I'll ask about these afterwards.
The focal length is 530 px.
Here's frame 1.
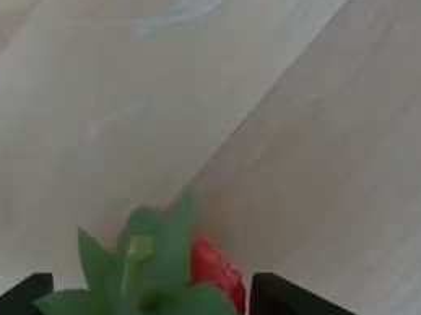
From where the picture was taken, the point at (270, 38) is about 11.0 centimetres away.
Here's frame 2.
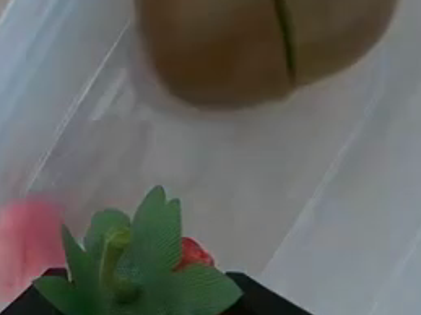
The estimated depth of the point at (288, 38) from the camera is 12.7 centimetres.
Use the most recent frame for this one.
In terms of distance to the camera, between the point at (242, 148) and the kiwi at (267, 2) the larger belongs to the point at (242, 148).
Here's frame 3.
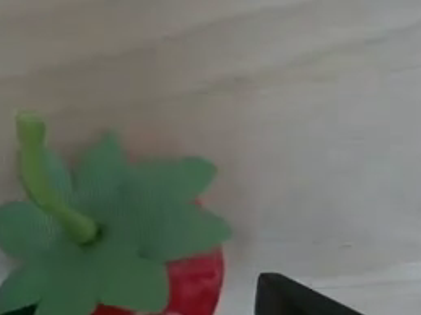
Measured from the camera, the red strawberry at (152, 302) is 7.6 centimetres away.
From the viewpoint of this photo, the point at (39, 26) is 8.3 centimetres away.
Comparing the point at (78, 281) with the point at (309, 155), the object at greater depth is the point at (309, 155).
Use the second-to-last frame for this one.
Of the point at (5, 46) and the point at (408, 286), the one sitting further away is the point at (408, 286).
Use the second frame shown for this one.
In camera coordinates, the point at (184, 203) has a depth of 16.7 centimetres.
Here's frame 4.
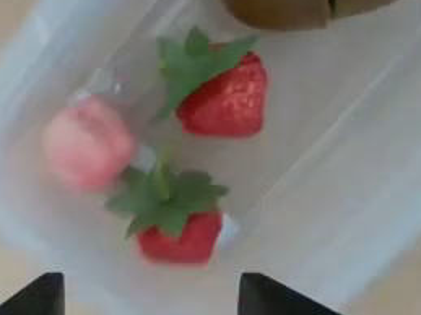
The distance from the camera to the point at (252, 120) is 17.7 centimetres.
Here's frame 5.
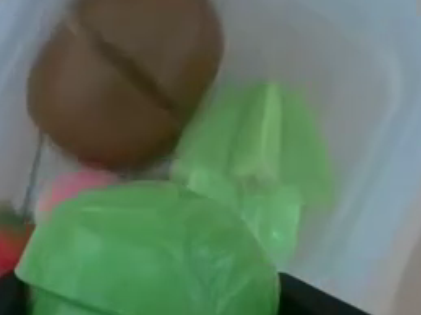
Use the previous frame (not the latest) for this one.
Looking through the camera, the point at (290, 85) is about 20.2 centimetres away.
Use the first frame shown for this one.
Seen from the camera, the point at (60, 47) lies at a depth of 10.2 centimetres.
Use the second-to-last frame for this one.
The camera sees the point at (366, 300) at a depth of 22.3 centimetres.
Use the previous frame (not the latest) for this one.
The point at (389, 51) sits 20.5 centimetres from the camera.
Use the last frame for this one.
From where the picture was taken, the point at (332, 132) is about 20.2 centimetres away.
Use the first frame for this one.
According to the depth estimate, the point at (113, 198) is 11.0 centimetres from the camera.
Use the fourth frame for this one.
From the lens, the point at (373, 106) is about 20.8 centimetres away.
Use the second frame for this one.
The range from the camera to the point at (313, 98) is 17.7 centimetres.
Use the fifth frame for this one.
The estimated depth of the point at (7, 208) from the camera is 18.4 centimetres.
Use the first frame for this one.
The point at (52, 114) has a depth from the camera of 10.4 centimetres.
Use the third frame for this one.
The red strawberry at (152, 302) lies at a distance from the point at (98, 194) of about 2.2 centimetres.
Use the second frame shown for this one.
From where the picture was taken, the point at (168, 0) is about 12.7 centimetres away.
